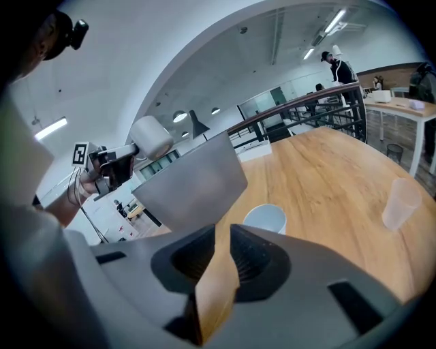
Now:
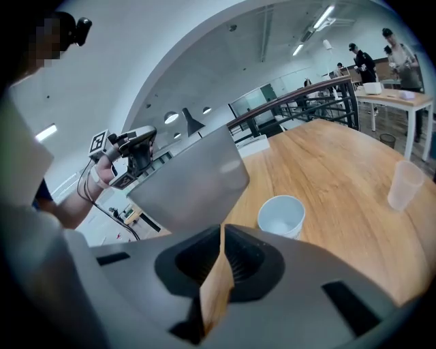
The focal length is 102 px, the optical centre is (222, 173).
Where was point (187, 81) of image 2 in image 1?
[196, 81]
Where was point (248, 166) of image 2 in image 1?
[247, 171]
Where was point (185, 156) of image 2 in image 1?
[186, 160]
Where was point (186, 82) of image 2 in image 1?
[196, 83]
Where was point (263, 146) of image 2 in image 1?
[265, 152]
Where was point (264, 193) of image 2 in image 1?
[259, 199]
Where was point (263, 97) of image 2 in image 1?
[272, 100]
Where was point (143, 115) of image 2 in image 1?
[153, 112]
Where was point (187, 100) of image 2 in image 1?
[196, 100]
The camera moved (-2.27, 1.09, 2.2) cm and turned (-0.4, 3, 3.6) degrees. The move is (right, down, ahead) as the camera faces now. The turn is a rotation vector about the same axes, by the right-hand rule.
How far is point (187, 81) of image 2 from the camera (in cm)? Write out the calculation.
Same point in image 1: (196, 81)
Lens distortion: too large to triangulate
Depth by eye: about 289.1 cm
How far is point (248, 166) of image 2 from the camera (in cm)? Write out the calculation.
Same point in image 1: (247, 171)
Lens distortion: small
Corrected for the turn = (247, 171) rotated by (0.4, -3, -3.6) degrees = (241, 169)
Parallax in x = 241 - 248 = -7 px, too small to triangulate
Depth by eye: about 51.5 cm
